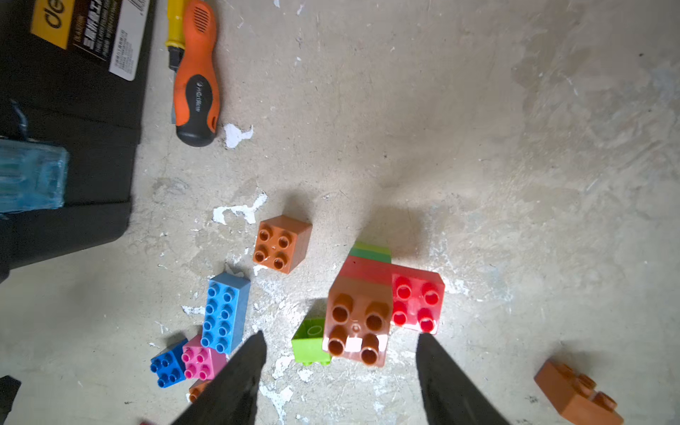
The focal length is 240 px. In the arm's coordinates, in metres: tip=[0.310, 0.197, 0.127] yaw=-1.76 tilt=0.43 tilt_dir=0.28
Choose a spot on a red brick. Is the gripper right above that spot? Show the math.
Red brick: at (417, 301)
Where the gripper would land: (349, 318)
Offset right in the image ~ 0.035 m
Offset up in the image ~ -0.004 m
Image right, in the arm's axes = (cos(yaw), sin(yaw)) = (cos(-1.76), sin(-1.76)) = (-0.188, -0.982)
Image up, in the arm's axes = (-sin(yaw), cos(yaw)) = (0.982, -0.188)
Move = offset right * image right + offset up * image up = 0.035 * (-0.188, -0.982) + (-0.004) * (0.982, -0.188) = (-0.011, -0.034) m
Goal = tip + move = (0.310, 0.197) + (-0.011, -0.034) = (0.299, 0.163) m
Length of the move = sqrt((-0.011)**2 + (-0.034)**2) = 0.036 m
Lined up (within 0.02 m)? 0.036 >= 0.02, so no
